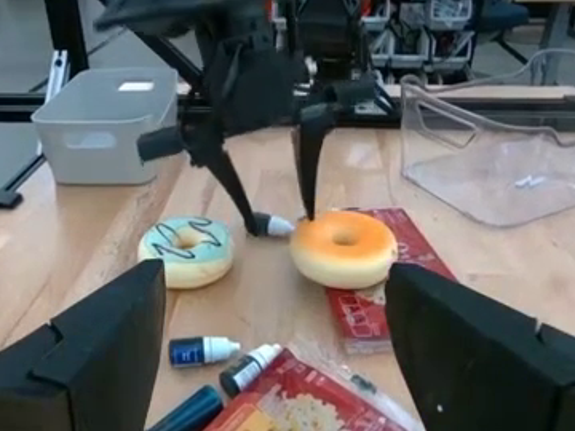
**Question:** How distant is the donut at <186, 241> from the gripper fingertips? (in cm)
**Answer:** 33.6 centimetres.

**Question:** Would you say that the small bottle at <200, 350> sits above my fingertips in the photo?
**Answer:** No.

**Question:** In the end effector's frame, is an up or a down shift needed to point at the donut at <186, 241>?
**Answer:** Down.

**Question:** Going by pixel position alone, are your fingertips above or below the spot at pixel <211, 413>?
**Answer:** Above.

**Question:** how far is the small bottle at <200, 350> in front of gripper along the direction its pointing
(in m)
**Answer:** 0.198 metres.

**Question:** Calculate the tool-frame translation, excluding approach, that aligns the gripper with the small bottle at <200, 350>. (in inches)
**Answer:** 1.0 inches left; 6.7 inches down.

